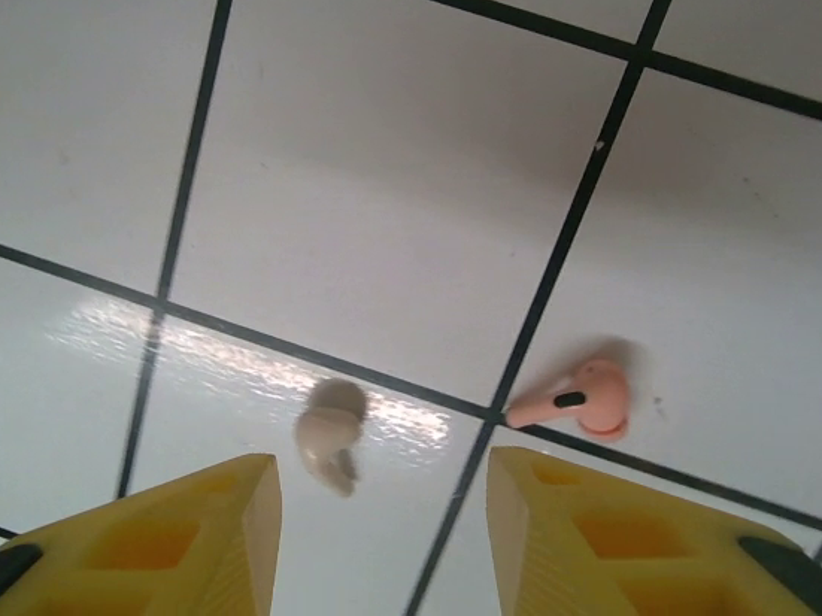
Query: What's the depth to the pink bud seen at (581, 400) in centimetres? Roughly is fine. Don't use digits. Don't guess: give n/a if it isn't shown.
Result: fifteen centimetres
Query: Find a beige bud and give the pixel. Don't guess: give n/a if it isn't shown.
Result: (331, 437)
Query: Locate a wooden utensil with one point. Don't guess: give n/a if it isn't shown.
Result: n/a
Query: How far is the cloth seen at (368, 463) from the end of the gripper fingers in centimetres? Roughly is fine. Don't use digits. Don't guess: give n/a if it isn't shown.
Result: n/a
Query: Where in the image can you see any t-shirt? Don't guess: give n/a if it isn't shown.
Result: n/a
